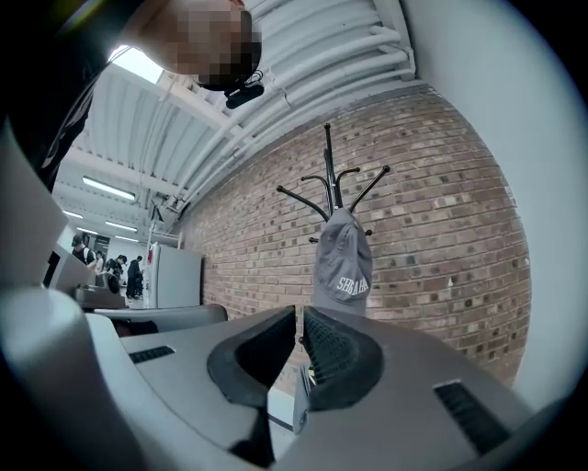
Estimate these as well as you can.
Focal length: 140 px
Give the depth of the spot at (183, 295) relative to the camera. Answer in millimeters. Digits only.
1230

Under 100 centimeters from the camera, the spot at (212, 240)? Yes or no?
No.

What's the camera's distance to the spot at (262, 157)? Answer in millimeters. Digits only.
1299

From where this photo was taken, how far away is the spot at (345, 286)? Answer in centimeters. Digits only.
24.5

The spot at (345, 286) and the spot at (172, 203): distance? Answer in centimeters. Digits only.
322.9

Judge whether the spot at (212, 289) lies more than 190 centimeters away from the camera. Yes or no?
No.

